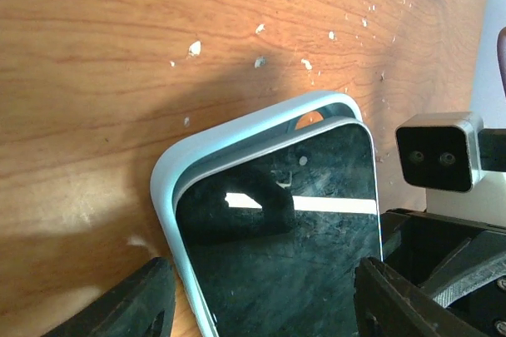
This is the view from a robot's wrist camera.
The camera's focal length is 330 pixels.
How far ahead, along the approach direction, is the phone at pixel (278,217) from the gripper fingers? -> Approximately 1.0 cm.
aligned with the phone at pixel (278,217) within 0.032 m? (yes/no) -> Yes.
